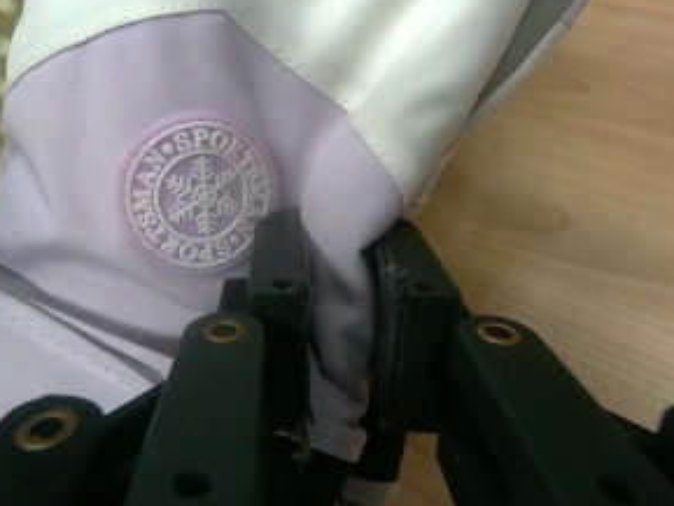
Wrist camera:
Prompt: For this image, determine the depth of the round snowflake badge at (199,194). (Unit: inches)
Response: 3.4 inches

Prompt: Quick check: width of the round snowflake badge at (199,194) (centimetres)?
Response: 2.3 centimetres

